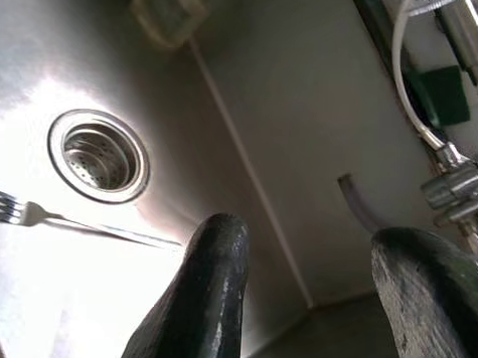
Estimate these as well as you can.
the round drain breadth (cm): 10.4
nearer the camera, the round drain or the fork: fork
